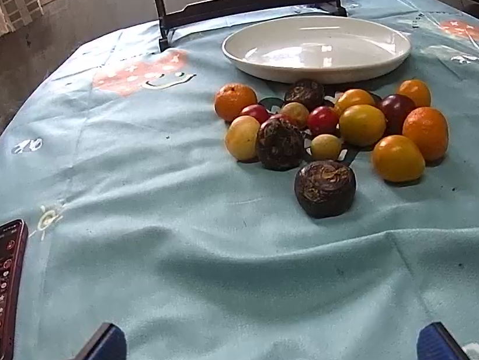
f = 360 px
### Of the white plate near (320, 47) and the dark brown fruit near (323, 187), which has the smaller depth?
dark brown fruit

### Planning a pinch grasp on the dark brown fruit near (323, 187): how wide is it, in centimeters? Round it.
4

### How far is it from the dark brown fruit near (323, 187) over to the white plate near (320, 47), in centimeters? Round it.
33

